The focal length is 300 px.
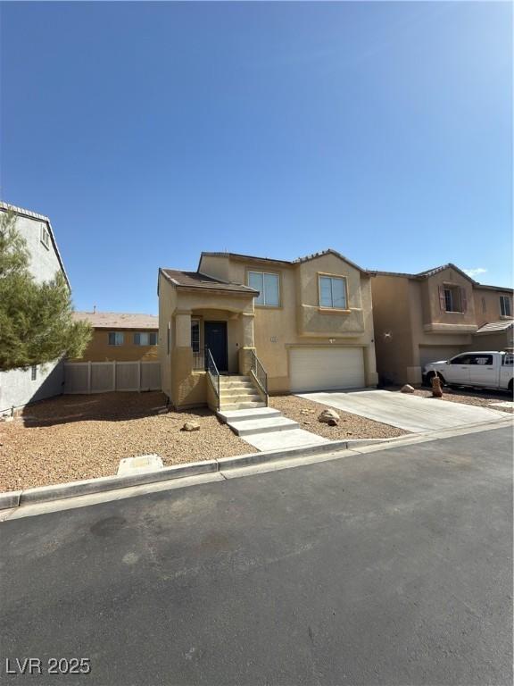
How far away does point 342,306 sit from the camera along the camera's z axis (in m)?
16.1

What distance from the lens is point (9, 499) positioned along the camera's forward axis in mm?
4395

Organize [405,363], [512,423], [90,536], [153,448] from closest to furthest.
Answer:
1. [90,536]
2. [153,448]
3. [512,423]
4. [405,363]

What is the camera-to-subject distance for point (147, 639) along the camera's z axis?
2.24 m

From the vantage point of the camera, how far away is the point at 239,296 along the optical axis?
12.1m

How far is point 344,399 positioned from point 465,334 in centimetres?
1179

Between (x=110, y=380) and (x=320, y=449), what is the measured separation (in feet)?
47.6

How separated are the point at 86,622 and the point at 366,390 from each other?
48.9 feet

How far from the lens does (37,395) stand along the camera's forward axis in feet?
43.0

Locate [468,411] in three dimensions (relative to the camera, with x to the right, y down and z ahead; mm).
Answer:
(7684, 2475, 10867)

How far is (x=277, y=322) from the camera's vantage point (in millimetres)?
14570

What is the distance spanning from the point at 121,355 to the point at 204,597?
83.0 ft

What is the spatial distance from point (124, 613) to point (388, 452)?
5804 mm

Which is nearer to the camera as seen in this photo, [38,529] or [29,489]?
[38,529]

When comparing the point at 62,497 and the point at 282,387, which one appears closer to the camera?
the point at 62,497

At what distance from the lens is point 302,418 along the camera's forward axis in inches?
380

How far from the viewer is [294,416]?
9.90m

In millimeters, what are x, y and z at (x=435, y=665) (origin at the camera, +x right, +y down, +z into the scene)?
(1206, 2186, 2031)

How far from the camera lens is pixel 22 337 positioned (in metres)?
6.68

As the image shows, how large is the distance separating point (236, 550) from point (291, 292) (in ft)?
42.6

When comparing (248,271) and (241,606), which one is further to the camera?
(248,271)

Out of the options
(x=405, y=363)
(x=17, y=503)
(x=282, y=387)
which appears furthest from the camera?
(x=405, y=363)

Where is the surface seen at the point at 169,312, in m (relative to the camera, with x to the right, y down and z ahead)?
(-3.76, -1.33, 12.95)
